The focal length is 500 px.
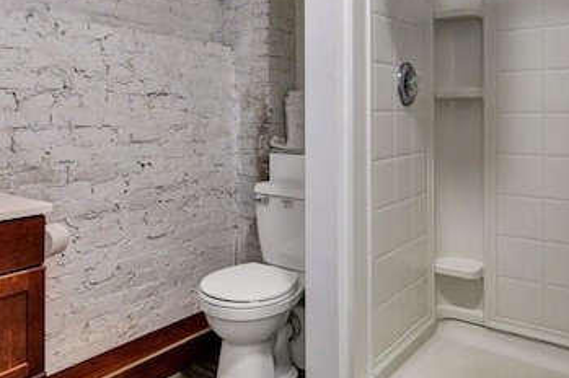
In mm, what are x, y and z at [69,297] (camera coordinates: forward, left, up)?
(2071, 889, -440)

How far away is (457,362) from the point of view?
2.30 m

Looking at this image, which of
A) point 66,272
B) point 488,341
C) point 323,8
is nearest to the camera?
point 323,8

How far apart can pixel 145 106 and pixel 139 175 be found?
33cm

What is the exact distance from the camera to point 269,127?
106 inches

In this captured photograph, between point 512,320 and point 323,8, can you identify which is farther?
point 512,320

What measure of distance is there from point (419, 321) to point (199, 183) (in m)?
1.24

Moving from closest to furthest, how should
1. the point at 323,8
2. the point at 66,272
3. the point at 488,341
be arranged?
1. the point at 323,8
2. the point at 66,272
3. the point at 488,341

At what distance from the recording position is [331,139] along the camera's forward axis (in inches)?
67.6

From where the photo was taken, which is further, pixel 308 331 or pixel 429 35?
pixel 429 35

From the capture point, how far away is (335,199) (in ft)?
5.69

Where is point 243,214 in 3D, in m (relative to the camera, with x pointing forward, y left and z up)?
(2.82, 0.23, -0.13)

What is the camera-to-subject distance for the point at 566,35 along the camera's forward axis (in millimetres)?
2217

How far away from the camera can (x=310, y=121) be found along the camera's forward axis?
177 cm

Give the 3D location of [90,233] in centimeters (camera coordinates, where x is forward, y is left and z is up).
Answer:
(214, 84, -19)

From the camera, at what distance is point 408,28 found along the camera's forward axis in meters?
2.06

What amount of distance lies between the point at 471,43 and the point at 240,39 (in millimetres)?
1180

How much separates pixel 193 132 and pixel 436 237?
1.34 meters

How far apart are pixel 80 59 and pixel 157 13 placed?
0.50 meters

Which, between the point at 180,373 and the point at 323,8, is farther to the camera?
the point at 180,373

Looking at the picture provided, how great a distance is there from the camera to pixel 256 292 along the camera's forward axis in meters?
2.03

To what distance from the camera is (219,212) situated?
277cm

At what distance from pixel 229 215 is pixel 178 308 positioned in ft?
1.83
